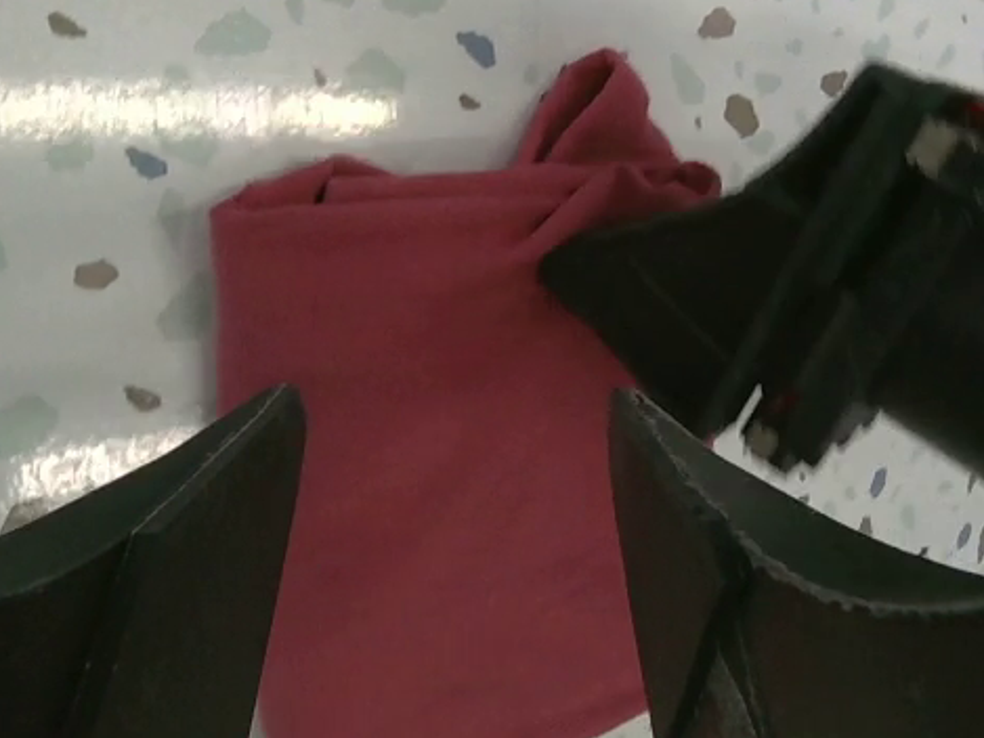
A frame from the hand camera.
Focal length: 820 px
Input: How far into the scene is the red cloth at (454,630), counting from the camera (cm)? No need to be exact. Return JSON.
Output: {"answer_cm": 26}
